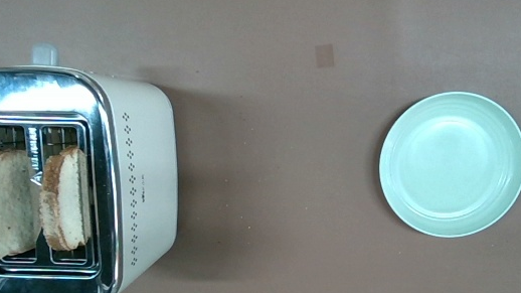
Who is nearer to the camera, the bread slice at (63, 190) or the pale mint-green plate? the bread slice
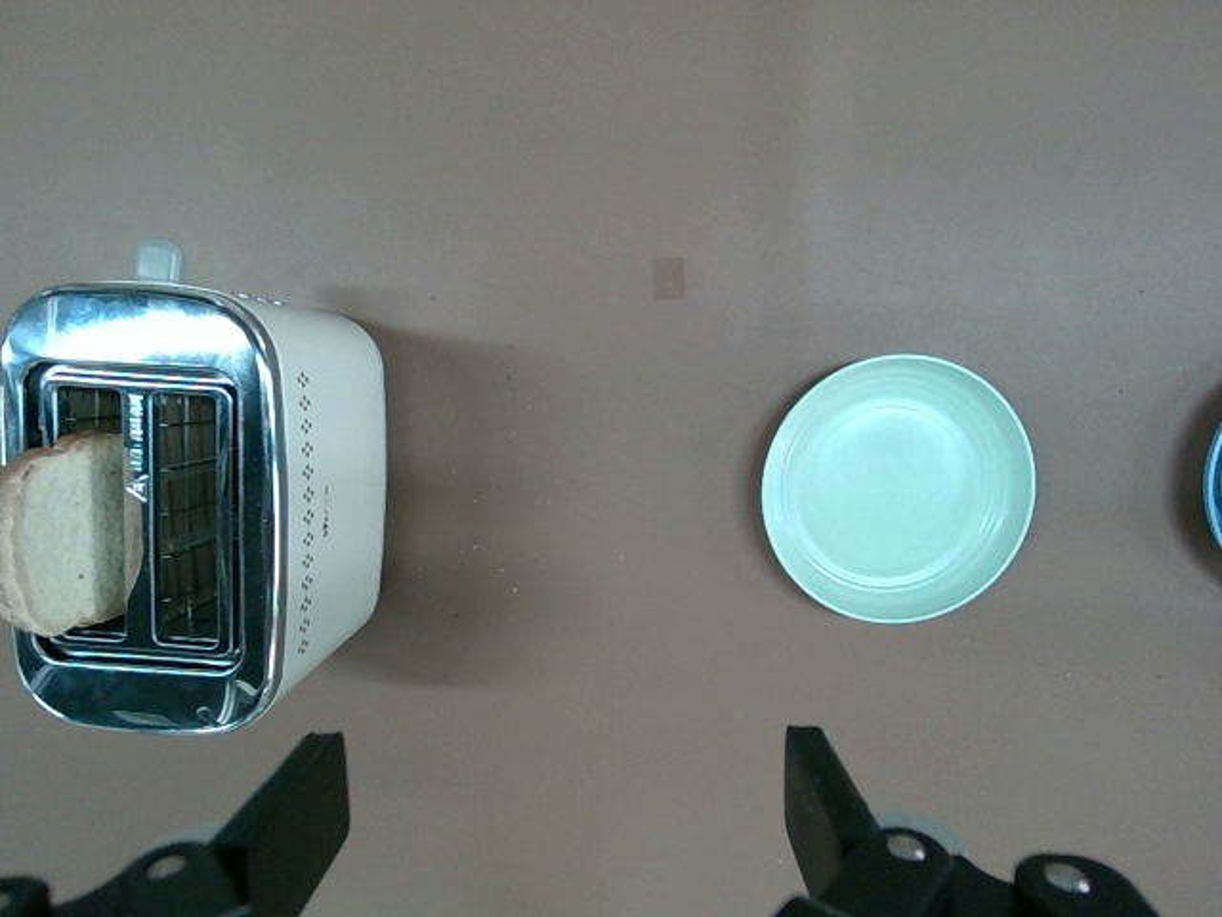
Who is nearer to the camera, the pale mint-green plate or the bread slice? the bread slice
